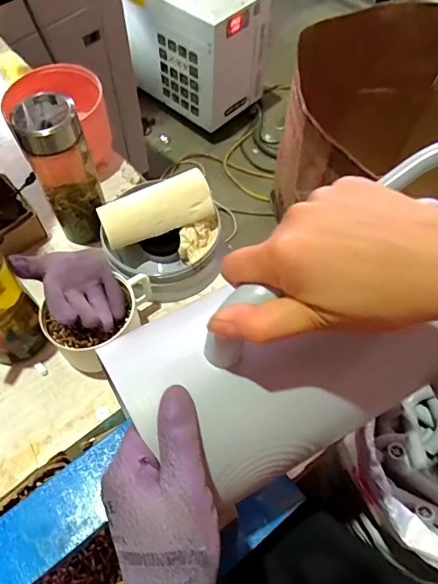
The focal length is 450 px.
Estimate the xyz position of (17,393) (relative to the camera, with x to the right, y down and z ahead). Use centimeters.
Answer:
(-24.6, 12.4, 52.6)

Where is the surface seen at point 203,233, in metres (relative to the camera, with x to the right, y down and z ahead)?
(-0.022, -0.077, 0.595)

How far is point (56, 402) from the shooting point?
0.519 metres

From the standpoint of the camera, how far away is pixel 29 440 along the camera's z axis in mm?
496

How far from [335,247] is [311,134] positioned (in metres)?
0.793

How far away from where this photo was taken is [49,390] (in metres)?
0.527

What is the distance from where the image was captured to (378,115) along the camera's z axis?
1437 mm

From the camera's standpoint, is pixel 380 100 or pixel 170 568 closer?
pixel 170 568

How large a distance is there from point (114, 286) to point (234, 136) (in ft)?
4.736

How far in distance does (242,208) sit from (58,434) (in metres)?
1.208

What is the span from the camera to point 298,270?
231 millimetres

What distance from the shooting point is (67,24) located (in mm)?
1057

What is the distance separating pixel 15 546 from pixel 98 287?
0.921 feet

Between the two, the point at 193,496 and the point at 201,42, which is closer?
the point at 193,496

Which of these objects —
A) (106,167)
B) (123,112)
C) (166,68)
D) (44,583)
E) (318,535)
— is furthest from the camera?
(166,68)

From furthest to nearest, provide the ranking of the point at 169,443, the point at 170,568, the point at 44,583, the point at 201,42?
the point at 201,42 > the point at 44,583 > the point at 169,443 > the point at 170,568

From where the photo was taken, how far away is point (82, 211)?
603 millimetres

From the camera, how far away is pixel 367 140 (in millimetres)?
1495

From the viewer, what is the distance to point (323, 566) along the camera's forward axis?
0.490 meters

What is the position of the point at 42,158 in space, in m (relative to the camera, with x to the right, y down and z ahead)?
(-0.206, -0.155, 0.520)

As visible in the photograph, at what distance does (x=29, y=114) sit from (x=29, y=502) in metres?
0.390
